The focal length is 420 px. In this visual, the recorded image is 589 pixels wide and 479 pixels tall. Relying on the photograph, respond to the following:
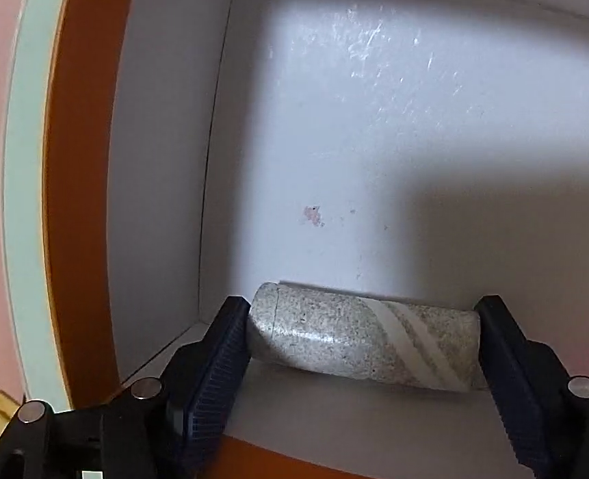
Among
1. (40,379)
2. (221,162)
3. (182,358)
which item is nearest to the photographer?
(182,358)

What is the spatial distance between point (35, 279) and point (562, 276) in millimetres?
232

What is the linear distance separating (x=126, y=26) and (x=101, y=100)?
19 millimetres

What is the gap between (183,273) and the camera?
14.0 cm

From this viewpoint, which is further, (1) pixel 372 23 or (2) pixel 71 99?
(1) pixel 372 23

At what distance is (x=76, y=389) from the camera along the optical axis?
0.312 feet

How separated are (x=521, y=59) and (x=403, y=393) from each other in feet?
0.35

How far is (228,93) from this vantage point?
0.13 meters

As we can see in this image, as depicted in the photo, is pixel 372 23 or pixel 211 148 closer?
pixel 372 23

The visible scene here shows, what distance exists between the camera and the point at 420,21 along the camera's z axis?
0.11 m

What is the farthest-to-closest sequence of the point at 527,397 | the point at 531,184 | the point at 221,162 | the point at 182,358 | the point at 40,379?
the point at 40,379 → the point at 221,162 → the point at 531,184 → the point at 182,358 → the point at 527,397

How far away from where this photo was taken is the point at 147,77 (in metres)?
0.10

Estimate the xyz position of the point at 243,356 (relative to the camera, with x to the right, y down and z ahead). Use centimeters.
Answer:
(-1.4, 3.1, 10.9)

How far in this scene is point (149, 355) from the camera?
0.13 meters

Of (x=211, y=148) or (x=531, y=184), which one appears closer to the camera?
(x=531, y=184)

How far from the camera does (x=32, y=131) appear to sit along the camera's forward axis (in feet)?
0.55

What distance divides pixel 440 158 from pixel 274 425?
0.09 meters

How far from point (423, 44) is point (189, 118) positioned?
0.07 m

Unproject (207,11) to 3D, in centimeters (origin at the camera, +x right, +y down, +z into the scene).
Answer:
(-2.9, -6.7, 11.2)

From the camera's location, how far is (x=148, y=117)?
0.11 meters

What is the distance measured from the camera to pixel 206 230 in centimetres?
14.4

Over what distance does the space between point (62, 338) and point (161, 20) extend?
0.276ft

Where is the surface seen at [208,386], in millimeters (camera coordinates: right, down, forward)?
(-18, 30, 81)
